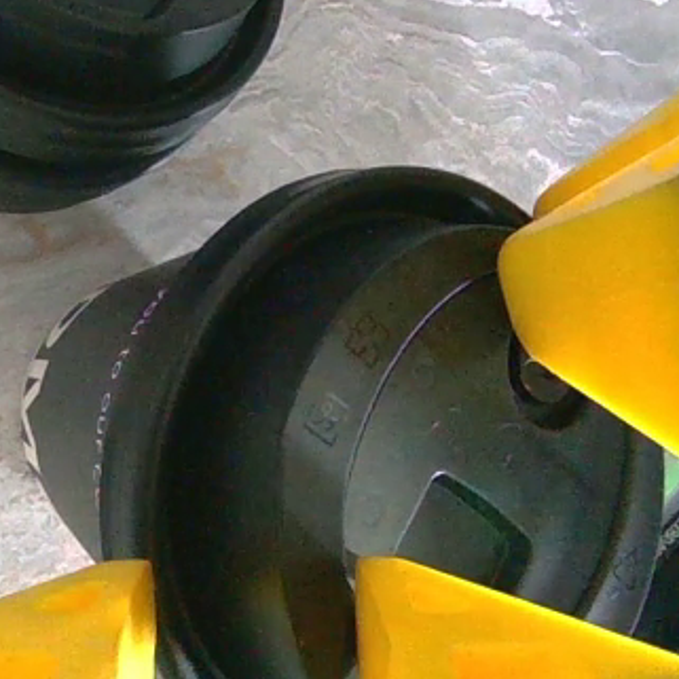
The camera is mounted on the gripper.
remaining stroke from fingertips to the takeout coffee at (x=377, y=443) (cm): 1
Aim at the takeout coffee at (x=377, y=443) image vertical direction: up
